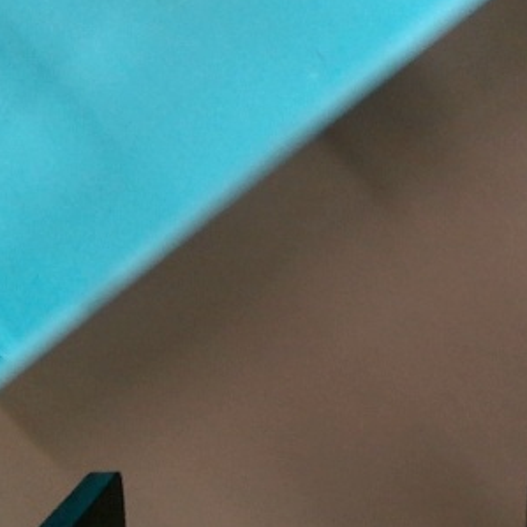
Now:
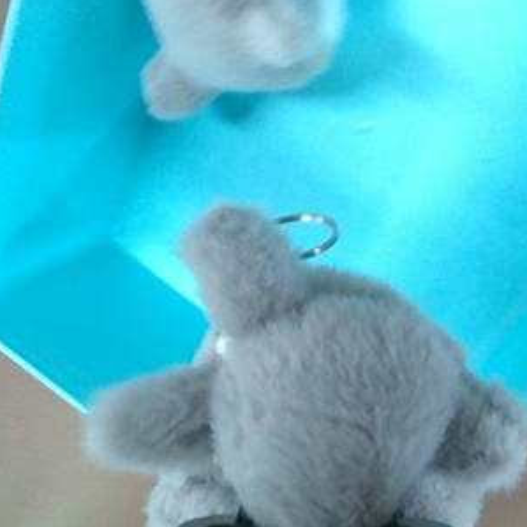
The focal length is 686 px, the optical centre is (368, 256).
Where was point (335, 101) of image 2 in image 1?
out of view
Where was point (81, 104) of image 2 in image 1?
out of view
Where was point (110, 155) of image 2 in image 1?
out of view
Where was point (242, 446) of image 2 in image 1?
out of view
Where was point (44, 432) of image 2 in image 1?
out of view
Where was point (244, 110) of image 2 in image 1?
out of view
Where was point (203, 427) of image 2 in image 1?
out of view
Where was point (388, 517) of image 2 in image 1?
on the gripper
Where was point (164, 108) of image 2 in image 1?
out of view
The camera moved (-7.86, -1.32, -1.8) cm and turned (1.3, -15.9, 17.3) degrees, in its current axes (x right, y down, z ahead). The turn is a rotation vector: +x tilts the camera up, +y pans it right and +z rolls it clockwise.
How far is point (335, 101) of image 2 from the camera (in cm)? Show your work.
In image 1: out of view, so can't triangulate
Depth ≈ 33.1 cm
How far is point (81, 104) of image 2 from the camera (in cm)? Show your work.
In image 1: out of view, so can't triangulate
Depth ≈ 31.9 cm
